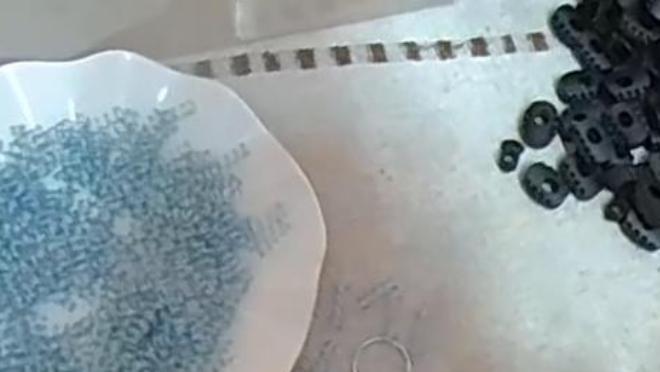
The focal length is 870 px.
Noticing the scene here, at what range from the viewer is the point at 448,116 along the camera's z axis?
1.365 feet

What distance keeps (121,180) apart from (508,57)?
19.4 centimetres

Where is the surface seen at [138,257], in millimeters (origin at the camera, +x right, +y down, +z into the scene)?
(-81, 30, 377)

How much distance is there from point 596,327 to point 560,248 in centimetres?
3.8

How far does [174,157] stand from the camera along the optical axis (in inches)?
15.31

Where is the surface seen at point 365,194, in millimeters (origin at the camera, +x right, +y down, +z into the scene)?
(17, 4, 400)

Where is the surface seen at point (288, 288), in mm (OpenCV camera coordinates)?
(-17, 42, 364)

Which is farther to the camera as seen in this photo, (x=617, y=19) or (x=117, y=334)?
(x=617, y=19)

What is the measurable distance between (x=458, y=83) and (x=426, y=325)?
0.120m

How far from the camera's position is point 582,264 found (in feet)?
1.292

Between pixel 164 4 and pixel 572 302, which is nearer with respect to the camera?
pixel 572 302

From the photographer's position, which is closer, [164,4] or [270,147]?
[270,147]

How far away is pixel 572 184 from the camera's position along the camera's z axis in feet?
1.313

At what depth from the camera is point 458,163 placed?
0.408m

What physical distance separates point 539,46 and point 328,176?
12.7 centimetres

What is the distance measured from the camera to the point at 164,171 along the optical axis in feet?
1.275

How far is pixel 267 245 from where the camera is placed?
37.3 centimetres

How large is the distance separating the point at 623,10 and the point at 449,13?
8.5 cm

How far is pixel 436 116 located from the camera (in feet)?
1.366

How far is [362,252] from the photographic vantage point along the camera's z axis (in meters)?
0.389

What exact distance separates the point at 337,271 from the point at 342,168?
4.9 centimetres
